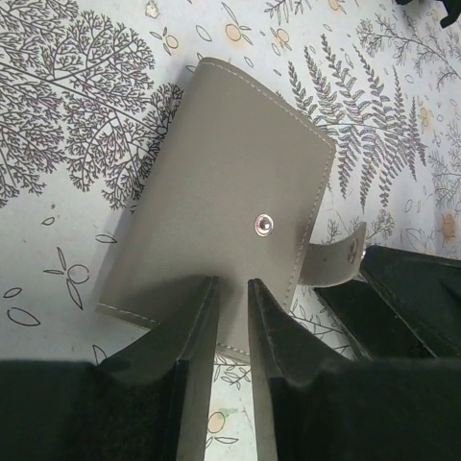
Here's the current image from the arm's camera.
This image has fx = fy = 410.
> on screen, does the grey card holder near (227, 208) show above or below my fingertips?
above
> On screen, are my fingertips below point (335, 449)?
no
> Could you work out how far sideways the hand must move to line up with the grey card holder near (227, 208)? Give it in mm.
left by 3
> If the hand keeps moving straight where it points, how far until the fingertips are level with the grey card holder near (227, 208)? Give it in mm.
30
